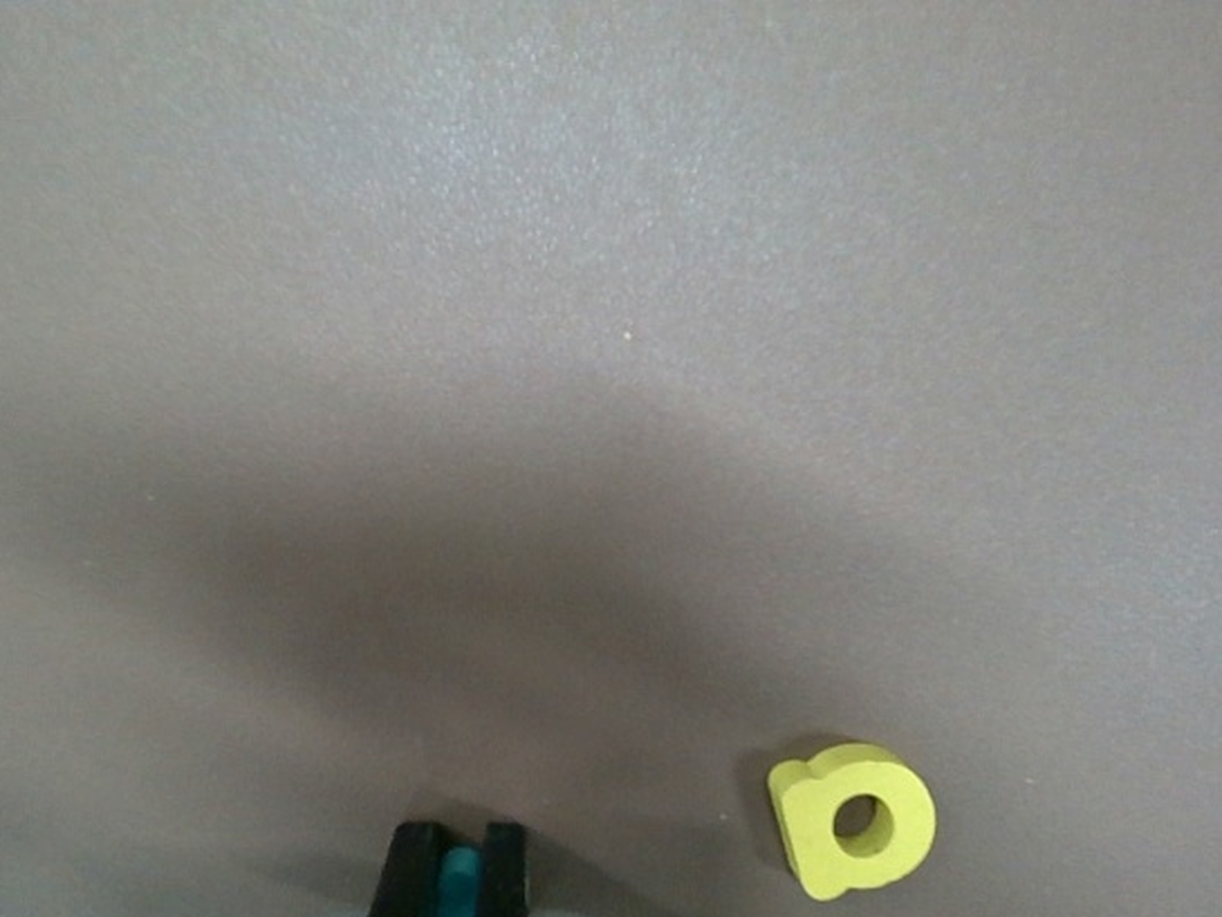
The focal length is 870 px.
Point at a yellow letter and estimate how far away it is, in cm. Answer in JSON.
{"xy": [830, 864], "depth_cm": 15.1}
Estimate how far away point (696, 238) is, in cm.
13.6
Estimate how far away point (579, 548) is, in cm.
14.7
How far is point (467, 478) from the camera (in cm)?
14.5
